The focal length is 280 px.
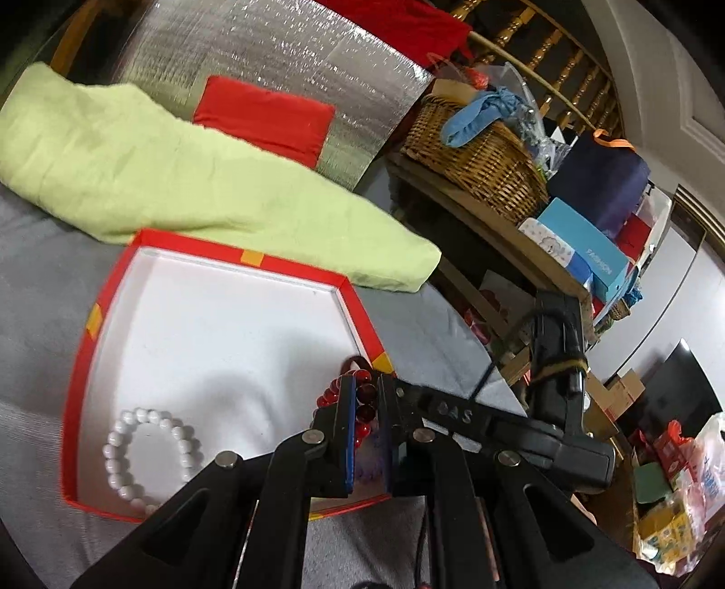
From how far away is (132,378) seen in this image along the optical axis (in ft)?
0.455

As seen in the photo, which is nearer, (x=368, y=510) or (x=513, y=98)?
(x=368, y=510)

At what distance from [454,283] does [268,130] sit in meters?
0.739

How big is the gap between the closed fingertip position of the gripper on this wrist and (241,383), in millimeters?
114

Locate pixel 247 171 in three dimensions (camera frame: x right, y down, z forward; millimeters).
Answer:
(-154, -189, 318)

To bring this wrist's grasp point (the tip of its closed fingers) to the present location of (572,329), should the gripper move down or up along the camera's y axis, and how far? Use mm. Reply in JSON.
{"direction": "up", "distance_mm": 25}

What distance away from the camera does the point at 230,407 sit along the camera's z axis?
174 mm

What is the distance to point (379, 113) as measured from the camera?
2.428ft

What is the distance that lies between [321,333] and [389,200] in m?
0.904

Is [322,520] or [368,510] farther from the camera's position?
[368,510]

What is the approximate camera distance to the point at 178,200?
0.237m

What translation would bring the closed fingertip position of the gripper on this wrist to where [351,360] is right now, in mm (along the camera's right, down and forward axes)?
(-10, 17, 155)

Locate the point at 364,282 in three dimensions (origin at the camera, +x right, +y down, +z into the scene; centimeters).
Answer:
(0.3, -4.4, 43.3)

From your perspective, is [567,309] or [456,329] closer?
[567,309]

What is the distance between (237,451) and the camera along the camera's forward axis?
152mm

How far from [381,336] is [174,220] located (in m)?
0.292

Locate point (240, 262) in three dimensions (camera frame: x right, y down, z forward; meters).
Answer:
(-0.136, -0.055, 0.287)

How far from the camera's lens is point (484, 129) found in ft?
1.764

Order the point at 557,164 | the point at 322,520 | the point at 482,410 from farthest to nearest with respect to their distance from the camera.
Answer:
the point at 557,164, the point at 322,520, the point at 482,410

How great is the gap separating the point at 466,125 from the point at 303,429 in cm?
66.6

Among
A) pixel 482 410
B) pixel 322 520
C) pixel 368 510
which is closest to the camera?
pixel 482 410

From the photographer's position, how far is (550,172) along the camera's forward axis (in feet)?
2.707

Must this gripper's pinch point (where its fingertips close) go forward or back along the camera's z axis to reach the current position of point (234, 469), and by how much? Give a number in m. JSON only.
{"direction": "back", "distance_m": 0.071}

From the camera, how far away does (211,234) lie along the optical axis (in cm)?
27.8

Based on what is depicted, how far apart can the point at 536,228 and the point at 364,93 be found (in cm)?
66.3

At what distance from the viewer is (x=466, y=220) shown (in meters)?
0.644

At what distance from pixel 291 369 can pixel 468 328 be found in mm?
471
